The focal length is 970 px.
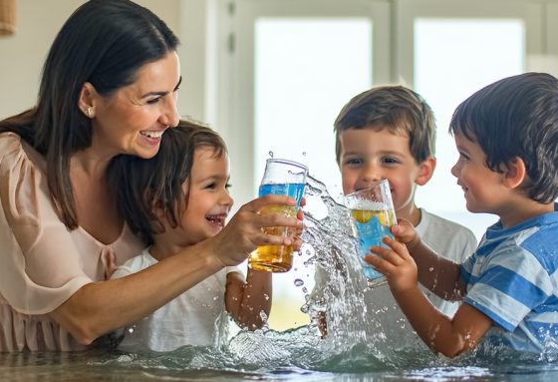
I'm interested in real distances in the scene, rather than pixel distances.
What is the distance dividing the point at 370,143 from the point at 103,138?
62 centimetres

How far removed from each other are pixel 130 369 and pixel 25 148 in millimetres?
643

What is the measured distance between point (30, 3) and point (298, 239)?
11.7 ft

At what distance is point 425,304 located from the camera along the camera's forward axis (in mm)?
1500

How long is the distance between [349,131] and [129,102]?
1.96ft

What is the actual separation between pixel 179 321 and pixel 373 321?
15.3 inches

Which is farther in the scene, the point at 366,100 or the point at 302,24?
the point at 302,24

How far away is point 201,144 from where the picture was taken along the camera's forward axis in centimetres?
191

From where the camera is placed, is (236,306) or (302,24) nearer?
(236,306)

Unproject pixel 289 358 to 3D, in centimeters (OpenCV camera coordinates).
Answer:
(2, 25, 142)

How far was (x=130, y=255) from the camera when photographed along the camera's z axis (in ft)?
6.20

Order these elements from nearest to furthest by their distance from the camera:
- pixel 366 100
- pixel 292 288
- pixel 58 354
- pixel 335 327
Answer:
pixel 58 354, pixel 335 327, pixel 366 100, pixel 292 288

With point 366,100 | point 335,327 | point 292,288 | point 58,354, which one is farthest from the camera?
point 292,288

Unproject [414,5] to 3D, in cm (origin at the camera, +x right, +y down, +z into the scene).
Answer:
(68, -93, 483)

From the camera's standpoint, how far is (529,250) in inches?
60.1

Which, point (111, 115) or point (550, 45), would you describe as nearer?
point (111, 115)

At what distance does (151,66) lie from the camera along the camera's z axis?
177cm

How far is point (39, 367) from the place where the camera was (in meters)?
1.31

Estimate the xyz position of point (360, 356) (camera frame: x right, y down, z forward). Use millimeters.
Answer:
(121, 247, 1430)

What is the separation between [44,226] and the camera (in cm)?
162

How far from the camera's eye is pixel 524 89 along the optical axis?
1681mm

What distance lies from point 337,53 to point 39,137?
126 inches

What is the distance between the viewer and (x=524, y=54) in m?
4.85
